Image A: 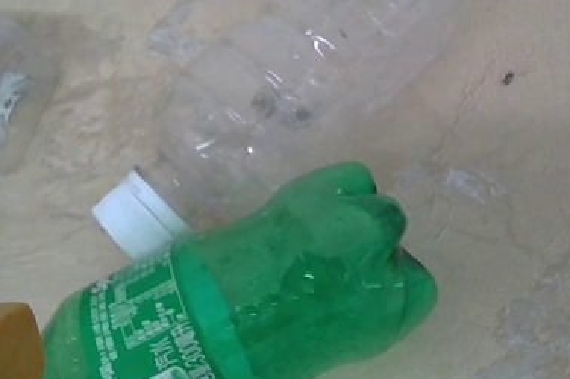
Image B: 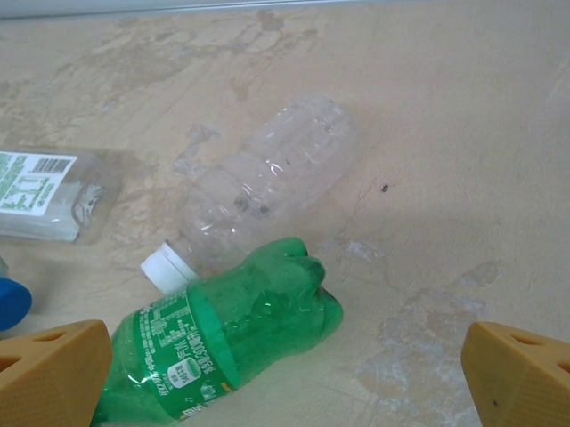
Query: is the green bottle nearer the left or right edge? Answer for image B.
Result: Left
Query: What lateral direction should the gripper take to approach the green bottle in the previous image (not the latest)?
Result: Left
